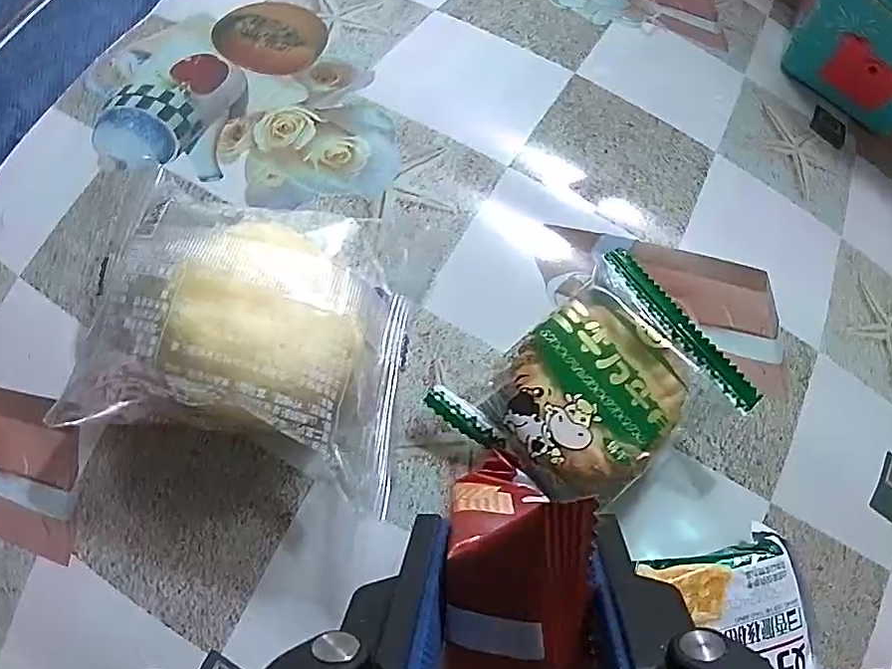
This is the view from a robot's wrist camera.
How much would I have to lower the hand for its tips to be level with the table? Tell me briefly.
The tips are 0.041 metres up.
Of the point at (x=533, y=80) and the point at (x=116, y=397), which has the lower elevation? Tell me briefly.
The point at (x=533, y=80) is lower.
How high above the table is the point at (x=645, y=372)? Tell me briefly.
Its height is 0.023 metres.
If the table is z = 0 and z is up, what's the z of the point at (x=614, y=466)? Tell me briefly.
Its height is 0.021 metres.
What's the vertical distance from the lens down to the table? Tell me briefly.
It's 0.174 metres up.
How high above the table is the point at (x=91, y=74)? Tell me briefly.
It's 0.000 metres up.
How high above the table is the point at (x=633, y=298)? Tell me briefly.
It's 0.020 metres up.
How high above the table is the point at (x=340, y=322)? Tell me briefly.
It's 0.031 metres up.
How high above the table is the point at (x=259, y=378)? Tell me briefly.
Its height is 0.036 metres.
